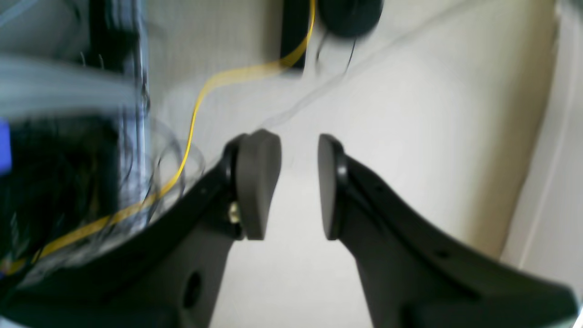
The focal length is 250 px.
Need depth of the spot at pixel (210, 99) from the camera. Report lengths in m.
Looks like 0.351 m.
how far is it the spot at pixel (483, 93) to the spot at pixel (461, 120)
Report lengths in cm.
Roughly 5.1 cm.
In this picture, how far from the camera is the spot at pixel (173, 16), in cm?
The spot at pixel (173, 16) sits about 31.6 cm away.
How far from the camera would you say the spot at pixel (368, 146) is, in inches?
I'd estimate 14.7 in.
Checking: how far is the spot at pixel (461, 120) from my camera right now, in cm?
It's about 38.6 cm away.
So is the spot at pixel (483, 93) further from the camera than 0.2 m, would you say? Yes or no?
Yes.
